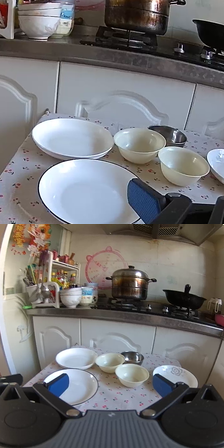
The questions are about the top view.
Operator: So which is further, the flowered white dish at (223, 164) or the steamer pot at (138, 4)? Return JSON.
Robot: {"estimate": "steamer pot"}
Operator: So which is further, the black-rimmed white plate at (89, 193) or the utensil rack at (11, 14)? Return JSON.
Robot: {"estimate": "utensil rack"}
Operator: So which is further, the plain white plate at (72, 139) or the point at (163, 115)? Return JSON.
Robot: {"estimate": "point at (163, 115)"}
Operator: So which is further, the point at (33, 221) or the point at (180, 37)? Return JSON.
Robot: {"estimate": "point at (180, 37)"}
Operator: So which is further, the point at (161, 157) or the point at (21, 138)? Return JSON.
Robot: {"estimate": "point at (21, 138)"}
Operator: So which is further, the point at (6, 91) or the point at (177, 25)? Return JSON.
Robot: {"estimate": "point at (177, 25)"}
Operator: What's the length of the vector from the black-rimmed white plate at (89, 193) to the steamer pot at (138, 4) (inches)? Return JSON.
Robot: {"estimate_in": 25.0}
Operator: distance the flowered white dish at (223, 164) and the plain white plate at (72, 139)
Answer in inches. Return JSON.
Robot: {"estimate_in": 14.0}
